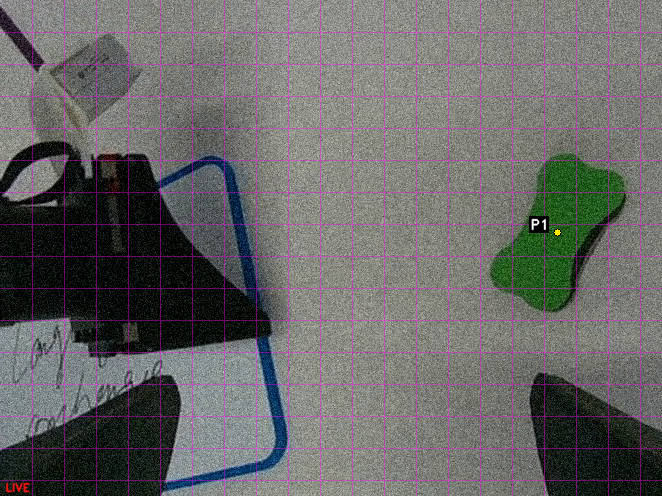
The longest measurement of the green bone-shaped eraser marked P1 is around 0.07 m.
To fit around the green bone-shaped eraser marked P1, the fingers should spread 0.03 m.
